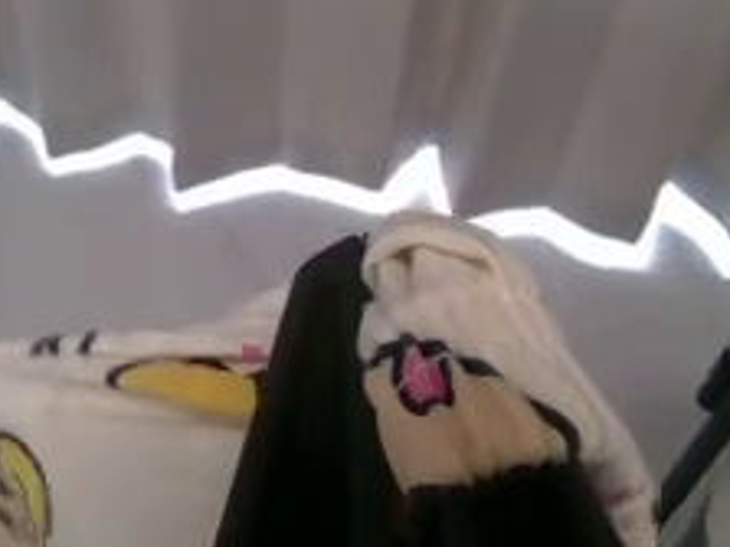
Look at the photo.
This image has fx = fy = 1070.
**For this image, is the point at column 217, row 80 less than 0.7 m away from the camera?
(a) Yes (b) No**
(b) No

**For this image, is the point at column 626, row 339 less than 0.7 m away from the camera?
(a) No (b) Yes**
(a) No

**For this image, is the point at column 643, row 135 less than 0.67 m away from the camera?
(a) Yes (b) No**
(b) No

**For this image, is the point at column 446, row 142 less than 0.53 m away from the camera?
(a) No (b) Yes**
(a) No

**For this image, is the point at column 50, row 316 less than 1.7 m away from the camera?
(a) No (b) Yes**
(b) Yes

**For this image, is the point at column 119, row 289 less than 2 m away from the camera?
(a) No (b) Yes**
(b) Yes

